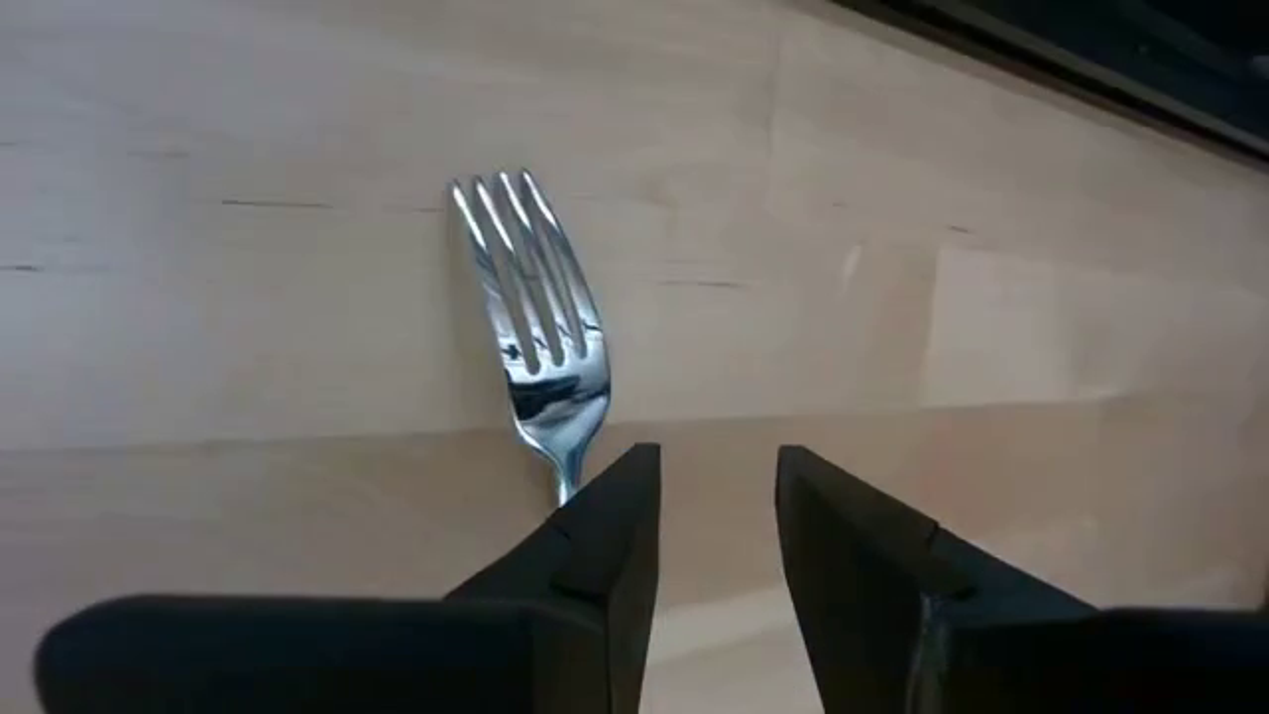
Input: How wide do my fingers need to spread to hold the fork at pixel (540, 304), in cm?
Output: 2.0
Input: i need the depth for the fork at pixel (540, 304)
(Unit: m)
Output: 0.121
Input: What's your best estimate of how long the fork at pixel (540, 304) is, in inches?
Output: 2.2
